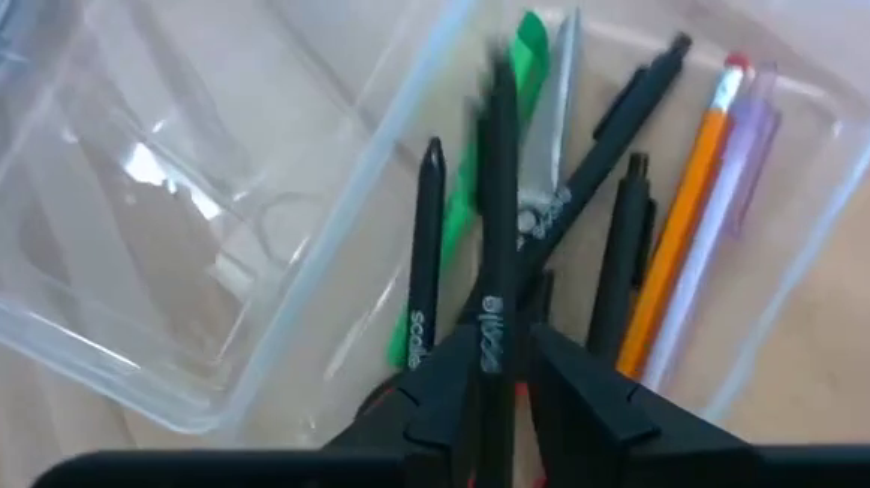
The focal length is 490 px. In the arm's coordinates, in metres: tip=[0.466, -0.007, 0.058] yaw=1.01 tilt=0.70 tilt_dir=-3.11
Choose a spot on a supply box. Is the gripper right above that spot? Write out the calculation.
Supply box: pixel (827, 195)
Going straight down, the gripper lands at: (573, 357)
Error right in the picture ≈ 0.077 m
Error up in the picture ≈ 0.046 m
Picture right, in the arm's axes = (cos(yaw), sin(yaw)) = (cos(1.01), sin(1.01)) = (0.532, 0.847)
Picture up, in the arm's axes = (-sin(yaw), cos(yaw)) = (-0.847, 0.532)
Move = error right * picture right + error up * picture up = 0.077 * (0.532, 0.847) + 0.046 * (-0.847, 0.532) = (0.002, 0.090) m
Target = tip + move = (0.466, -0.007) + (0.002, 0.090) = (0.468, 0.083) m
Distance to move = sqrt(0.002^2 + 0.090^2) = 0.090 m
Lined up (within 0.02 m)? 0.090 >= 0.02, so no
